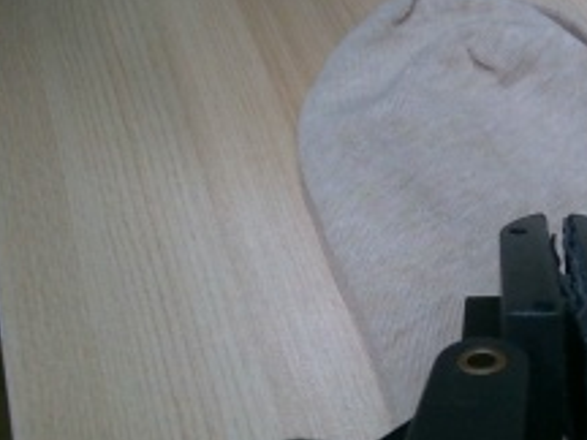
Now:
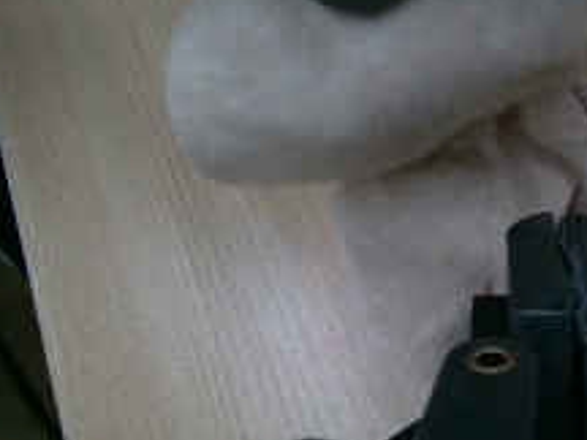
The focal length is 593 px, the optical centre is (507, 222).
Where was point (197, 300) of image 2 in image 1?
out of view
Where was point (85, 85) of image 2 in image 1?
[81, 198]
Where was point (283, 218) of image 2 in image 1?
[273, 367]
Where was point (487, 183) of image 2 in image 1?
moved
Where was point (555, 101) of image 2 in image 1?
hidden
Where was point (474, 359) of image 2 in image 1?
on the gripper
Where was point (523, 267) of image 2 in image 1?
on the gripper
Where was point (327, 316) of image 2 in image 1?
out of view
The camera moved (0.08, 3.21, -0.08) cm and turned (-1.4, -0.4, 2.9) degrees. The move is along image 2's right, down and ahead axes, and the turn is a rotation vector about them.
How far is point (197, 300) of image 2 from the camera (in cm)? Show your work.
Match in image 1: out of view, so can't triangulate
Depth ≈ 12.7 cm
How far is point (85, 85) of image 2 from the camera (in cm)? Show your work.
Match in image 1: (81, 198)
Lens distortion: small
Corrected for the turn = (81, 198) rotated by (1.4, 0.4, -2.9) degrees = (86, 205)
Disparity in y = 205 − 85 = 120 px
Pixels from centre = 205 − 222 = -17 px
Depth = (focal length × move down − pixels from centre × move ahead) ÷ disparity = (593 × 3.21 − (-17) × (-0.08)) ÷ 120 = (1903.53 − 1.36) ÷ 120 = 1902.17 ÷ 120 = 15.9 cm
